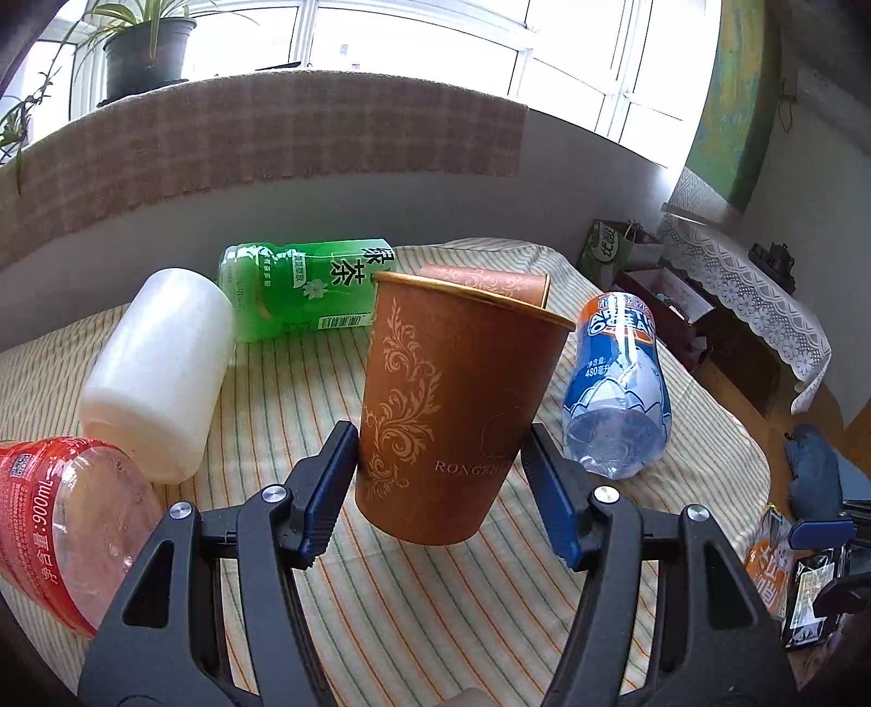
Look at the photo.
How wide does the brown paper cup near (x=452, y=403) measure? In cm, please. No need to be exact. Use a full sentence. For the brown paper cup near (x=452, y=403), the width is 5 centimeters.
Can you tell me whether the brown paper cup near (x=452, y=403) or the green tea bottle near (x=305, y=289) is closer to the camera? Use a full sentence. Of the brown paper cup near (x=452, y=403) and the green tea bottle near (x=305, y=289), the one in front from the camera's view is the brown paper cup.
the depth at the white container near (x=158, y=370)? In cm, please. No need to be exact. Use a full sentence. The white container near (x=158, y=370) appears at a camera distance of 10 centimeters.
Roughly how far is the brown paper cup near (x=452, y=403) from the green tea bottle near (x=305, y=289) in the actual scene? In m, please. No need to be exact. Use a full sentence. Going straight from the brown paper cup near (x=452, y=403) to the green tea bottle near (x=305, y=289) covers 0.14 meters.
